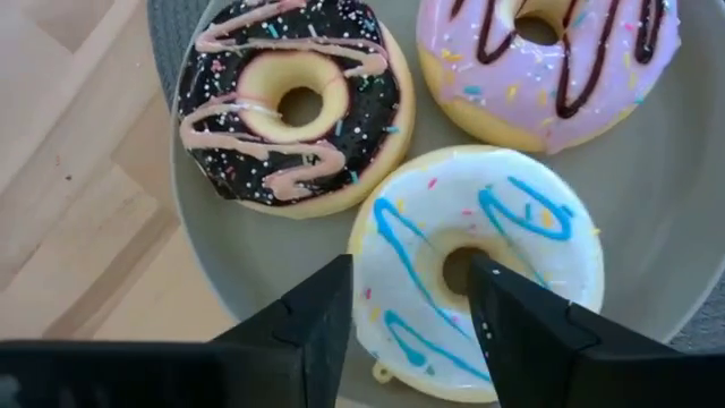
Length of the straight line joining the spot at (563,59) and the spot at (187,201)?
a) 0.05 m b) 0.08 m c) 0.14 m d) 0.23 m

c

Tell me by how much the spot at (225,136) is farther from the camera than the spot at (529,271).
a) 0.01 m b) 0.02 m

b

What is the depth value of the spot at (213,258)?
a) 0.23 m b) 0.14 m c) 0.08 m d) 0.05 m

b

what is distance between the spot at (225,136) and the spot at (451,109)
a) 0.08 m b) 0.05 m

a

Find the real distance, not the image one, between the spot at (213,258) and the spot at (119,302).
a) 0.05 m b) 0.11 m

a

